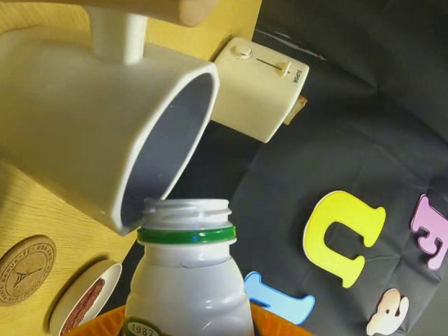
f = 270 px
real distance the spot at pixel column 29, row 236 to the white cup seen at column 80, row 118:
185 millimeters
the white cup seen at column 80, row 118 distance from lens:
66 millimeters
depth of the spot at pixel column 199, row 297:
82 millimeters
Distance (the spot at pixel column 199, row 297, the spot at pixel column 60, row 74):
97 millimeters
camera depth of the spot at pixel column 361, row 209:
747 millimeters
